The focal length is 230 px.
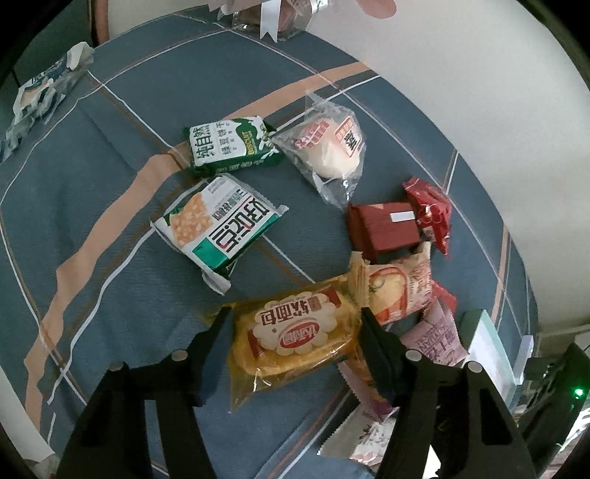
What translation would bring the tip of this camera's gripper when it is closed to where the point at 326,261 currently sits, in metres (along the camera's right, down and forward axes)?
(0.025, -0.029, 0.039)

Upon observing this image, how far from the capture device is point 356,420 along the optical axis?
135 mm

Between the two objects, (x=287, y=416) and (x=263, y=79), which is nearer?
(x=287, y=416)

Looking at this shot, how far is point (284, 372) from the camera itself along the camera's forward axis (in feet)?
0.31

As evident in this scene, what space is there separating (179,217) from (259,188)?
0.07m

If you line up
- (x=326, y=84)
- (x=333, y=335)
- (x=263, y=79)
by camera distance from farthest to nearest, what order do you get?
(x=326, y=84) → (x=263, y=79) → (x=333, y=335)

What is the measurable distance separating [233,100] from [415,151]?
0.23 meters

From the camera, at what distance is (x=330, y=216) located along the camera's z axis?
17.9cm

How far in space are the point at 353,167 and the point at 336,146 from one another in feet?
0.07

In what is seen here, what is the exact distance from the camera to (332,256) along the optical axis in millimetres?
172

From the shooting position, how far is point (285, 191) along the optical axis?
17.2 centimetres

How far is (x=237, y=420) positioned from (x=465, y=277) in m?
0.29

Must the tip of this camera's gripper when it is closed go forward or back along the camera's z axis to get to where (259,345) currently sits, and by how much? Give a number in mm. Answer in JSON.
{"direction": "back", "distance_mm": 33}

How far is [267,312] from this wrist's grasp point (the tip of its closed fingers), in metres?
0.03

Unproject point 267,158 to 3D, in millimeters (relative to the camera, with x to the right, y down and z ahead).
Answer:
(-20, -72, 161)

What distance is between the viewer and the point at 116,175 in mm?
131

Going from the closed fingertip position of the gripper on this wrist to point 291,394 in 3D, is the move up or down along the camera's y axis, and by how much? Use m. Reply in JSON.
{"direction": "down", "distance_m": 0.066}

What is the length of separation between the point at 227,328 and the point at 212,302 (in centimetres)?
4.7

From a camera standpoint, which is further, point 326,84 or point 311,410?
point 326,84

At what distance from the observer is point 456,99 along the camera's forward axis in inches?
9.20

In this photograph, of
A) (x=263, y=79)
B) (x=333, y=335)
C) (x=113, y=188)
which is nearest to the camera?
(x=333, y=335)

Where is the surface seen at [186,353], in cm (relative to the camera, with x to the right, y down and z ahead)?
(-4.0, 3.7, 7.2)

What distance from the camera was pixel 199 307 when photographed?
0.13m

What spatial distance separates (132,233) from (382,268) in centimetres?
17.4

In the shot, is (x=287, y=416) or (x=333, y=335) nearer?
(x=333, y=335)

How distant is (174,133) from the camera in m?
0.15

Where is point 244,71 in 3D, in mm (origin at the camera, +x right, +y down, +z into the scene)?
(-57, -210, 194)
